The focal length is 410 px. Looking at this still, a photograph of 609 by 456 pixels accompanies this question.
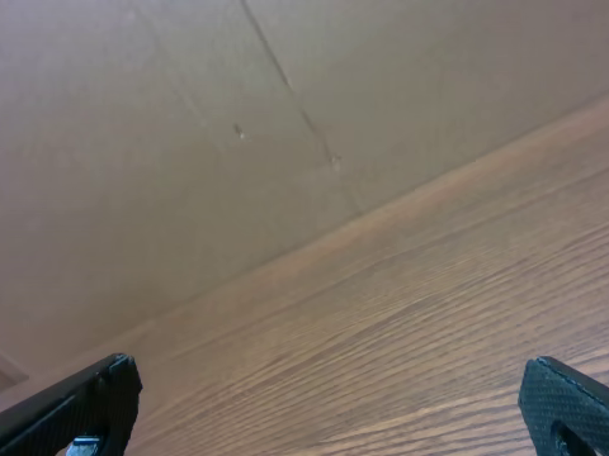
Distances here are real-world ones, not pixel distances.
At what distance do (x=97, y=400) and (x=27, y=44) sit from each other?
2.285 ft

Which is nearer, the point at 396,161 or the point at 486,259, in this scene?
the point at 486,259

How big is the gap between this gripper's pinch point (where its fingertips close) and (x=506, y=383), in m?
0.235

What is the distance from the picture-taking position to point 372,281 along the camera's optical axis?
475 mm

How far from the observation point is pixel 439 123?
1.879 feet

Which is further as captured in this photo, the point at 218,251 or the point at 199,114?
the point at 218,251

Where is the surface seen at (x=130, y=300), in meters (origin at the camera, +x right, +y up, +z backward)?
(-0.324, -0.136, -0.788)

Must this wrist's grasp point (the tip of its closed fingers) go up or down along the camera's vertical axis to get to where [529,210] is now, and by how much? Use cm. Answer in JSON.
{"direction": "up", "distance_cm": 5.2}

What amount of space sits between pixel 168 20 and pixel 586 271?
1.888 ft

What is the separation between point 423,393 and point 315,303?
0.706 ft

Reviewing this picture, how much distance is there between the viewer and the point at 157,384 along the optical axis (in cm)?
56.6

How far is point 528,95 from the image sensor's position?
1.770 ft

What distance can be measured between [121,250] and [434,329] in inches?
22.92

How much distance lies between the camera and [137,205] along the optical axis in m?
0.696

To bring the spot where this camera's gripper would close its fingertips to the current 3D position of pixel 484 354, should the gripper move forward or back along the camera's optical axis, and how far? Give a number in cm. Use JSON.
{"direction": "forward", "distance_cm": 21.0}

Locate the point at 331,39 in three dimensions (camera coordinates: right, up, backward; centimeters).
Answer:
(3.7, 25.2, -54.7)

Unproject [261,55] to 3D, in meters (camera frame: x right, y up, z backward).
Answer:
(-0.058, 0.238, -0.568)

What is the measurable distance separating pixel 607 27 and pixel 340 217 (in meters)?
0.435

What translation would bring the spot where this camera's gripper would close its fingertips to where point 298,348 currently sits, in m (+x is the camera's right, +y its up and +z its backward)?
(-0.011, -0.097, -0.354)

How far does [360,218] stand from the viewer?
640mm

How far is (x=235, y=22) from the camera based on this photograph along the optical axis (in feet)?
1.820

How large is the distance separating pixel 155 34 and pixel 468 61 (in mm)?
428

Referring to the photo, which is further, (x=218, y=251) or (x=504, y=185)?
(x=218, y=251)

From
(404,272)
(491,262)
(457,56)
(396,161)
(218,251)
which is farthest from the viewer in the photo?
(218,251)

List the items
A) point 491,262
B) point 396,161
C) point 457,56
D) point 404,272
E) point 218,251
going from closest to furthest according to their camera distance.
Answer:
point 491,262 < point 404,272 < point 457,56 < point 396,161 < point 218,251

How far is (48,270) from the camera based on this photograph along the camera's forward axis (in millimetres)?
780

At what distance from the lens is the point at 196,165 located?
2.135ft
